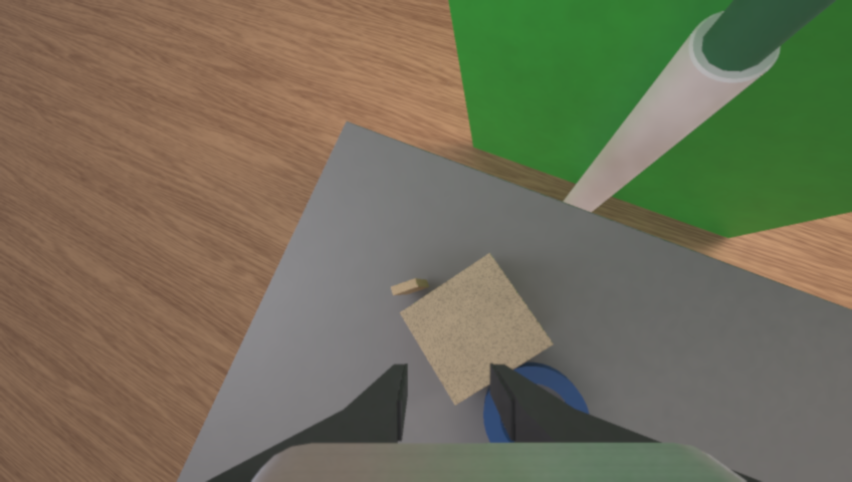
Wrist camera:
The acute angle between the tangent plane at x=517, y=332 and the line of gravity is 90 degrees.
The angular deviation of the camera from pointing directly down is 14 degrees.
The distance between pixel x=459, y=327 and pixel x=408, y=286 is 7.1 cm.
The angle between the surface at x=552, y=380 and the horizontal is 0 degrees.
